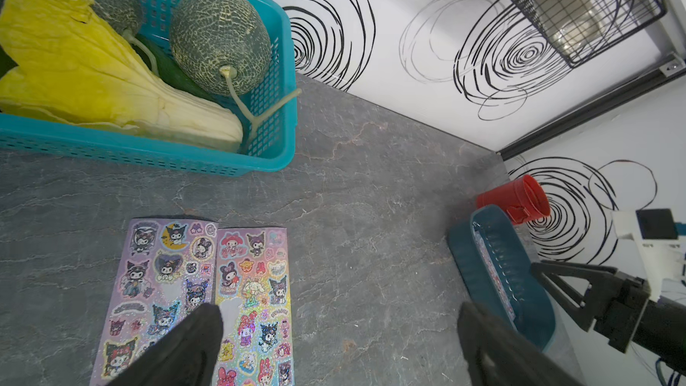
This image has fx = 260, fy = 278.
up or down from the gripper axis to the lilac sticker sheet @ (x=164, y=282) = down
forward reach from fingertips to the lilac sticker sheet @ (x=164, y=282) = 0.12 m
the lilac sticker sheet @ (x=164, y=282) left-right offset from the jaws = left 0.18 m
